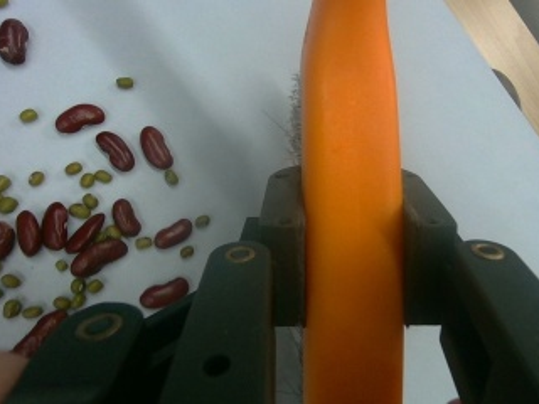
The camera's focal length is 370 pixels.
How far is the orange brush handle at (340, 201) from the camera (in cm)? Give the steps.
Real size ≈ 1.9 cm
Edges: (306, 202), (402, 201)
Apparent size = √((402 - 306)² + (202 - 201)²) = 96 px
Distance = focal length × real size / apparent size = 370 × 1.9 / 96 = 7.3 cm
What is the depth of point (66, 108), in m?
0.130
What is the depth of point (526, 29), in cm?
29.6
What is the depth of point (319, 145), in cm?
7.2
